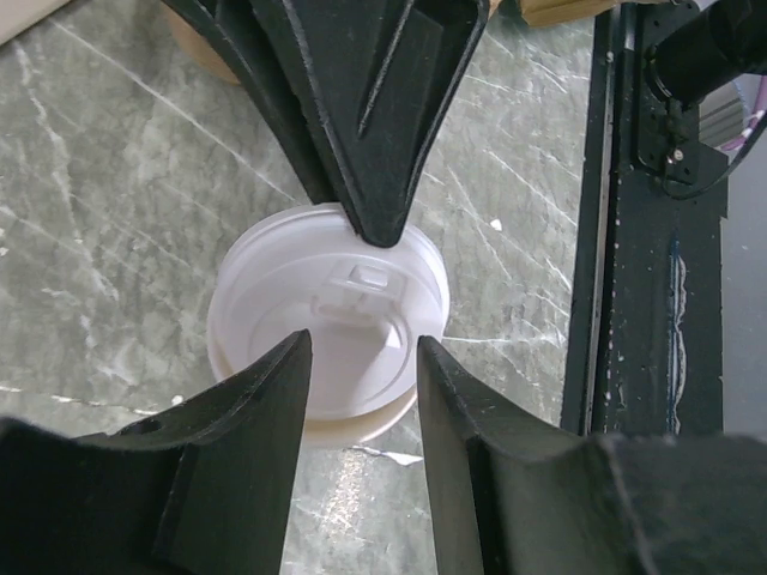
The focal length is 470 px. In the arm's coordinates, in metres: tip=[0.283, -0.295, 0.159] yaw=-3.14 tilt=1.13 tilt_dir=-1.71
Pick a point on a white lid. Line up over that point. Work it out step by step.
White lid: at (300, 272)
Going straight down, the gripper lands at: (348, 352)
Gap right in the picture ~ -0.021 m
Gap up in the picture ~ 0.024 m
Picture right, in the arm's axes = (cos(yaw), sin(yaw)) = (cos(-3.14), sin(-3.14)) = (-1.000, -0.002)
Picture up, in the arm's axes = (-sin(yaw), cos(yaw)) = (0.002, -1.000)
Move = gap right * picture right + gap up * picture up = -0.021 * (-1.000, -0.002) + 0.024 * (0.002, -1.000) = (0.021, -0.024) m
New position = tip + move = (0.283, -0.295) + (0.021, -0.024) = (0.304, -0.319) m
Distance to move = sqrt(0.021**2 + (-0.024)**2) = 0.032 m
Lined up already (within 0.02 m)? 0.032 >= 0.02, so no
